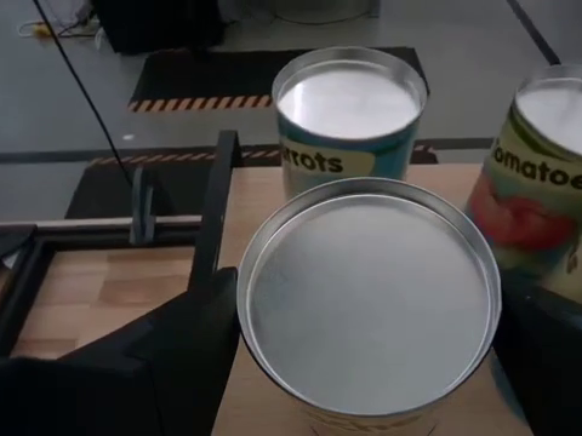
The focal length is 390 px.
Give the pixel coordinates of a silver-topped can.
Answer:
(367, 297)

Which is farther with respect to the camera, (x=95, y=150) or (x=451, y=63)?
(x=451, y=63)

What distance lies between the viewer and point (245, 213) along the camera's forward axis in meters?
0.26

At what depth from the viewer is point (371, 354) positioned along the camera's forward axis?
9.2 cm

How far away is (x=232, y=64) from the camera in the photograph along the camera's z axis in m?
2.12

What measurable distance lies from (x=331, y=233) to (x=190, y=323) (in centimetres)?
5.0

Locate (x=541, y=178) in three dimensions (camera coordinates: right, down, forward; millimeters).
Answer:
(107, -17, 156)

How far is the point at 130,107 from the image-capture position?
196.9cm

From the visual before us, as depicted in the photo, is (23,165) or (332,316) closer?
(332,316)

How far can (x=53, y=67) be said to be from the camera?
7.341 ft

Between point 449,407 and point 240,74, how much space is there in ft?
6.86

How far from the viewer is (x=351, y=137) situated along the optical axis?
0.16 metres

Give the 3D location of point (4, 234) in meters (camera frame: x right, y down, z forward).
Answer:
(-0.289, 0.017, 0.426)

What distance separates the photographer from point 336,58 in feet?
0.62

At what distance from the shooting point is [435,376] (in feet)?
0.28

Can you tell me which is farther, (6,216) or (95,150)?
(95,150)
